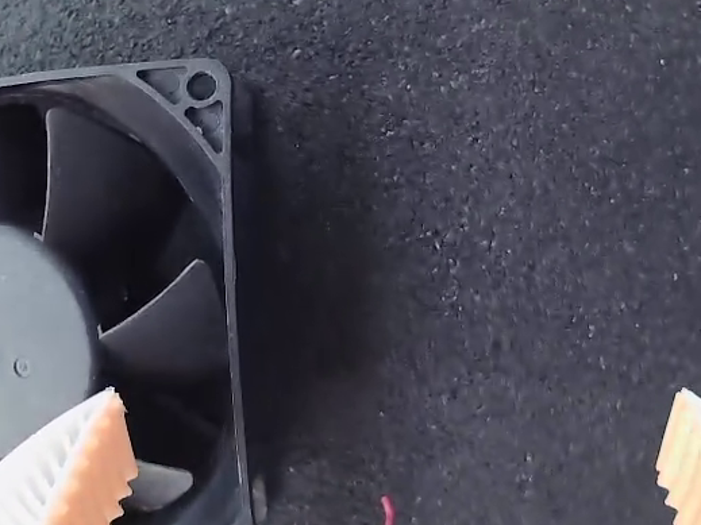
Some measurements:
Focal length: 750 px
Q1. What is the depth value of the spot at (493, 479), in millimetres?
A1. ~153 mm

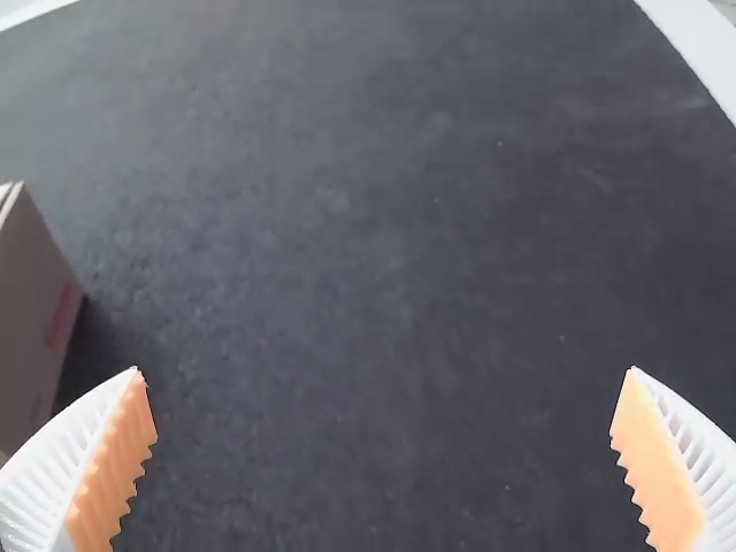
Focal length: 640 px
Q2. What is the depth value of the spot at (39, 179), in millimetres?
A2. ~442 mm

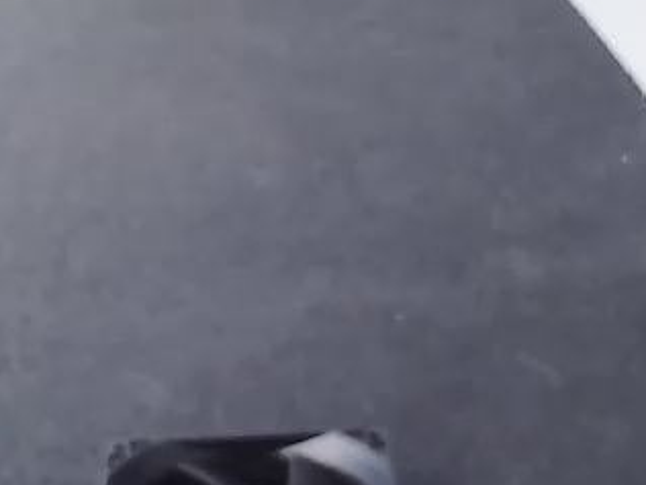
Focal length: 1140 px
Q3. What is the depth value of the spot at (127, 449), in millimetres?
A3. ~356 mm

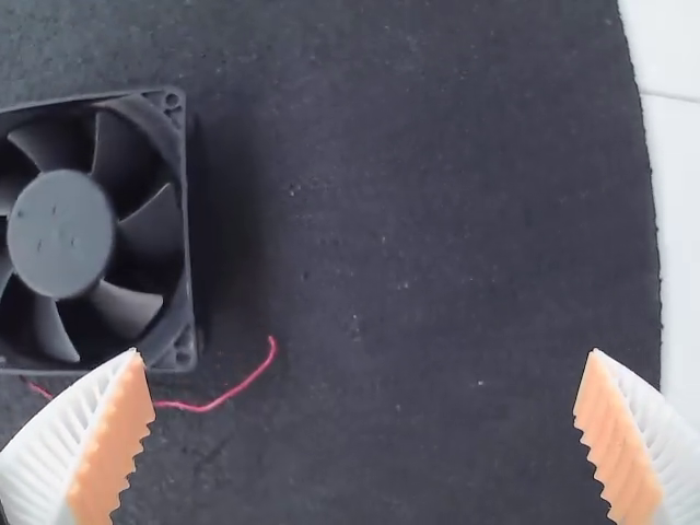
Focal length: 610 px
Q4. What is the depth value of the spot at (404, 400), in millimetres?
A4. ~227 mm

